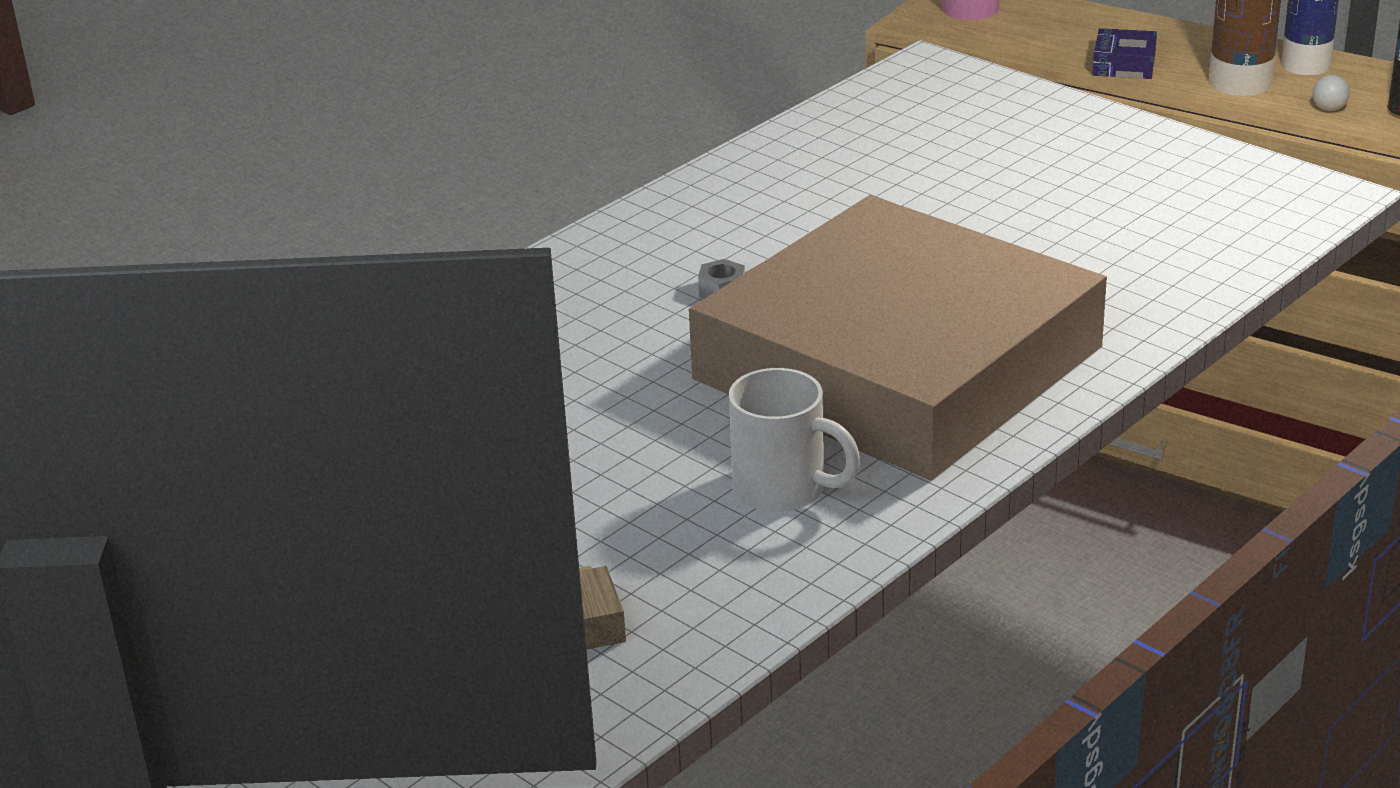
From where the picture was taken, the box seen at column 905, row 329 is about 6 ft away.
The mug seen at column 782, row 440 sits 5 ft from the camera.
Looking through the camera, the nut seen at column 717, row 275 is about 6 ft away.
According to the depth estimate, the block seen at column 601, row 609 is 5 ft from the camera.
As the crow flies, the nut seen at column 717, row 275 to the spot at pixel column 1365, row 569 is 2 ft.
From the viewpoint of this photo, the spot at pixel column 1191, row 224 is 7 ft away.
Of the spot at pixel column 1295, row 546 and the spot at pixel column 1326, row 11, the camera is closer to the spot at pixel column 1295, row 546.
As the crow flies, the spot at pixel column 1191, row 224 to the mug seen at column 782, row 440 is 2 ft.
